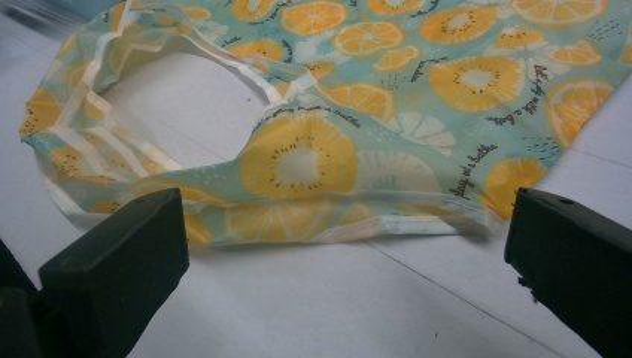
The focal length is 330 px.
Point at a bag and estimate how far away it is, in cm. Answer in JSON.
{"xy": [435, 94], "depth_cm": 17.5}
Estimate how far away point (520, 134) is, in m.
0.148
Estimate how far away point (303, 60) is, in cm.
22.4
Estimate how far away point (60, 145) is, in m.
0.158
